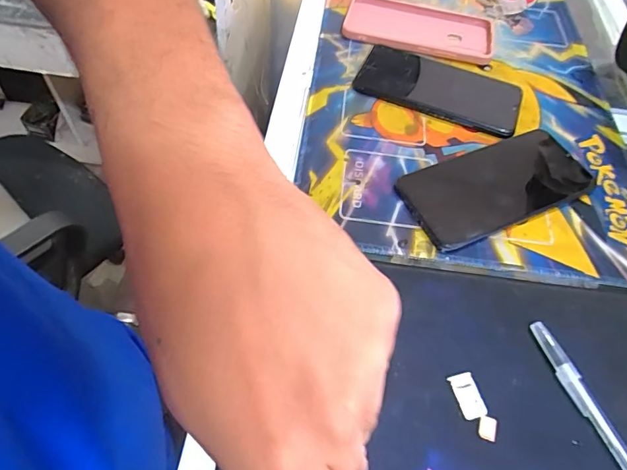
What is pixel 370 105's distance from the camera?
1.375ft

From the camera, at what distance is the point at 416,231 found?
0.344m

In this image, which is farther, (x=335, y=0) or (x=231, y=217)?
(x=335, y=0)

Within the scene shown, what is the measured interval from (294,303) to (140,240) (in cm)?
5.3

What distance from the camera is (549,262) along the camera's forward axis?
33.7cm

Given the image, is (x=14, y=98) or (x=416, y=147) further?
(x=14, y=98)

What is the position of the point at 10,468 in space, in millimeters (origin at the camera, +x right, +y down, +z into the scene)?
(-131, 100, 200)

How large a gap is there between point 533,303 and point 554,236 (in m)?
0.066

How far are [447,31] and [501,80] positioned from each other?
0.094 metres

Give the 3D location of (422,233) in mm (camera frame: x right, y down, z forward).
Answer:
(83, -2, 343)

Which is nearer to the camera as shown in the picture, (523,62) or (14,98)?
(523,62)

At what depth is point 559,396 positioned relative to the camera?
0.937 feet

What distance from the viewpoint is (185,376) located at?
0.424 feet

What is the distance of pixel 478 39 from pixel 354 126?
0.203m

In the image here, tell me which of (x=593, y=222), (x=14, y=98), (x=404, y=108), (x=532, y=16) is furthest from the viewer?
(x=14, y=98)

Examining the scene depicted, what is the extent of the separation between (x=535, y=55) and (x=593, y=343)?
32.6 cm

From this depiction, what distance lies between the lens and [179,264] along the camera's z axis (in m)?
0.135

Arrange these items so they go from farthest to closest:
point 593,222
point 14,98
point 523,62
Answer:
1. point 14,98
2. point 523,62
3. point 593,222

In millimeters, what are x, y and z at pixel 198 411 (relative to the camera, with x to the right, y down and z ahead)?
(-31, 48, 126)

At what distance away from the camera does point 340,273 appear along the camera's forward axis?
5.71 inches

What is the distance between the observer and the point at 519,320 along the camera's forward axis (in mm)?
310

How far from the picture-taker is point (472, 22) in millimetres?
496

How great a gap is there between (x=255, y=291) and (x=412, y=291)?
207 millimetres
